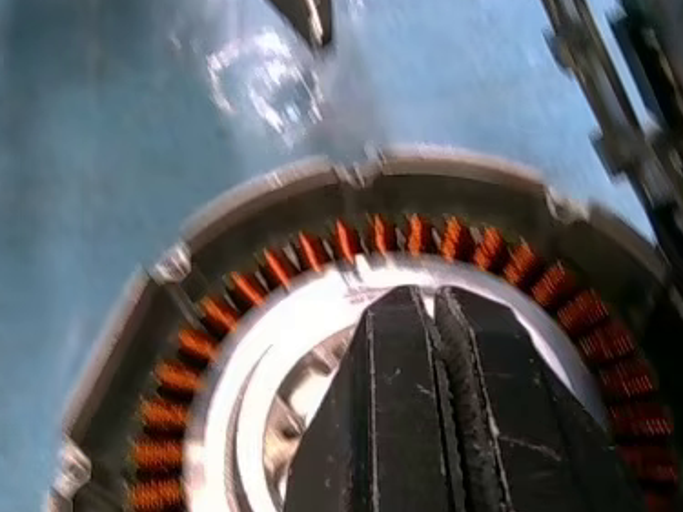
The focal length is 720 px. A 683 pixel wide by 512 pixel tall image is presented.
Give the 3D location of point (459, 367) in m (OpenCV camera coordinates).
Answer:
(0.013, 0.012, 0.076)

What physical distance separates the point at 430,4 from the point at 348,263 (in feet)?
0.333

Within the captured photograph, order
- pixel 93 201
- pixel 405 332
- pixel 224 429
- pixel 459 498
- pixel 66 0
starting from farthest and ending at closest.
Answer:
1. pixel 66 0
2. pixel 93 201
3. pixel 224 429
4. pixel 405 332
5. pixel 459 498

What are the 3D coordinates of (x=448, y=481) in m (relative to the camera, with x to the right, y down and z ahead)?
(0.009, 0.019, 0.062)

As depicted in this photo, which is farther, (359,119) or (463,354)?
(359,119)

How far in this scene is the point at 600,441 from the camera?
2.72 inches

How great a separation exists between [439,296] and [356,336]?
1.5cm

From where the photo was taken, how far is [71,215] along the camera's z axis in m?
0.164

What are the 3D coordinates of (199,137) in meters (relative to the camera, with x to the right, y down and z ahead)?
(-0.034, -0.029, 0.174)

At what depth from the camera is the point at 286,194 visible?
4.72 inches

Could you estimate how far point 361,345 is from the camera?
0.081 m

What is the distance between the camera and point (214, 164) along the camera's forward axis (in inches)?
6.64

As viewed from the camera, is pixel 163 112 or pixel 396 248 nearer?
pixel 396 248

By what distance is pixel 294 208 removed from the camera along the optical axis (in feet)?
0.398

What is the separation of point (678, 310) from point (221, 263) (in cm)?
7.0

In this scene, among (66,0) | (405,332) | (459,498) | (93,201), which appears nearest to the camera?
(459,498)

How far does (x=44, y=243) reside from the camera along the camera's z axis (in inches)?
6.33

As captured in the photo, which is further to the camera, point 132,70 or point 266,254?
point 132,70

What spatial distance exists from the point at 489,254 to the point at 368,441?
0.057 metres

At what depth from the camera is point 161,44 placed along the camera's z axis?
194 millimetres

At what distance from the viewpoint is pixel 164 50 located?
193 millimetres

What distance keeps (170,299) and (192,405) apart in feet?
0.057

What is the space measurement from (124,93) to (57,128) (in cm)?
1.9
